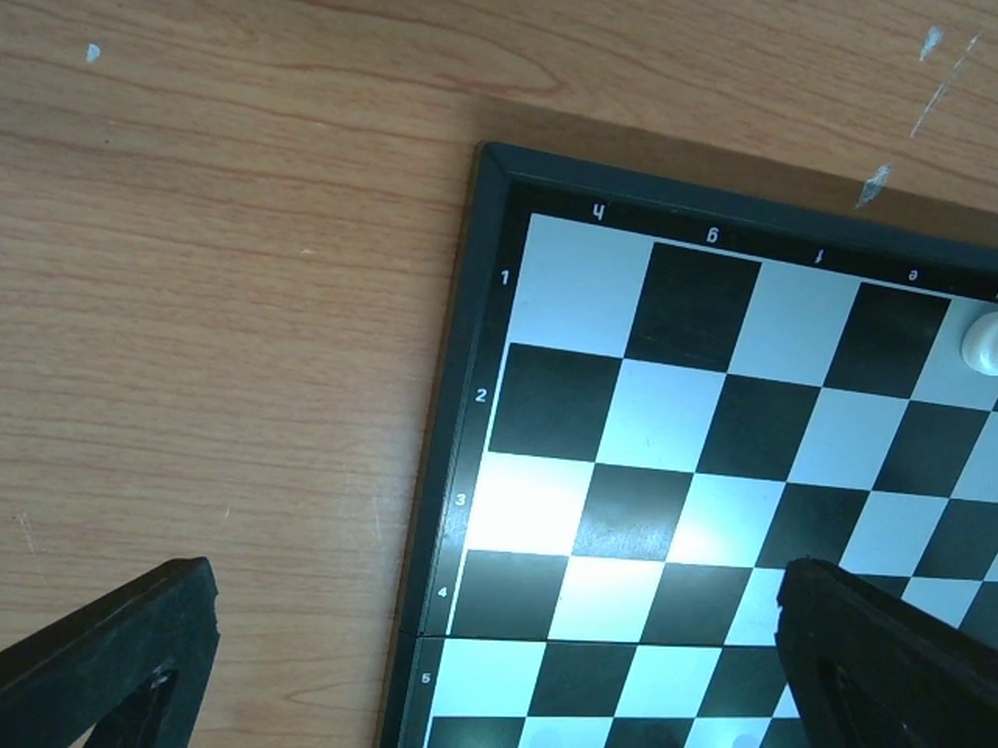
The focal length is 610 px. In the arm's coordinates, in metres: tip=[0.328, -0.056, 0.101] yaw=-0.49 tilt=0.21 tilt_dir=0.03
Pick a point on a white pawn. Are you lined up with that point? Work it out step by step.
White pawn: at (983, 335)
Where the gripper would land: (447, 419)
Gap right in the picture ≈ 0.156 m
Gap up in the picture ≈ 0.018 m
Picture right, in the arm's axes = (cos(yaw), sin(yaw)) = (cos(-0.49), sin(-0.49)) = (0.882, -0.471)
Picture up, in the arm's axes = (-sin(yaw), cos(yaw)) = (0.471, 0.882)
Move = gap right × picture right + gap up × picture up = 0.156 × (0.882, -0.471) + 0.018 × (0.471, 0.882) = (0.146, -0.058) m
Goal = tip + move = (0.328, -0.056) + (0.146, -0.058) = (0.474, -0.114) m
Length of the move = √(0.146² + (-0.058)²) = 0.157 m
Lined up (within 0.02 m)? 0.157 ≥ 0.02, so no
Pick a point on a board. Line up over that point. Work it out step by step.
Board: at (705, 388)
Where the gripper would land: (447, 419)
Gap right in the picture ≈ 0.073 m
Gap up in the picture ≈ 0.005 m
Picture right, in the arm's axes = (cos(yaw), sin(yaw)) = (cos(-0.49), sin(-0.49)) = (0.882, -0.471)
Picture up, in the arm's axes = (-sin(yaw), cos(yaw)) = (0.471, 0.882)
Move = gap right × picture right + gap up × picture up = 0.073 × (0.882, -0.471) + 0.005 × (0.471, 0.882) = (0.067, -0.030) m
Goal = tip + move = (0.328, -0.056) + (0.067, -0.030) = (0.395, -0.086) m
Length of the move = √(0.067² + (-0.030)²) = 0.073 m
Already lined up (within 0.02 m)? 0.073 ≥ 0.02, so no
